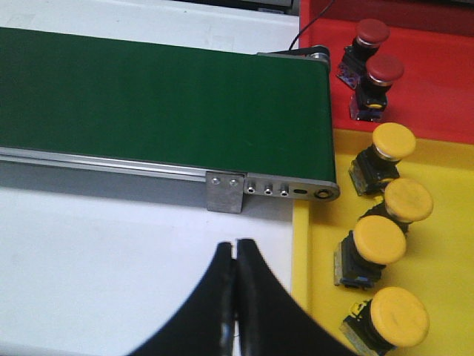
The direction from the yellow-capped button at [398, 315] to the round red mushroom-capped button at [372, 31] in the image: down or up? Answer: up
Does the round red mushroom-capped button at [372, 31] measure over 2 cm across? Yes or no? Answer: yes
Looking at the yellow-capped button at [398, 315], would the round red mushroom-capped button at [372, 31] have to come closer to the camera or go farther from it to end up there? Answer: closer
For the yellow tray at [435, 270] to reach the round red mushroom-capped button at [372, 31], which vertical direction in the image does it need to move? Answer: up
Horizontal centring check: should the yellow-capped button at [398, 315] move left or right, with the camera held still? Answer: left
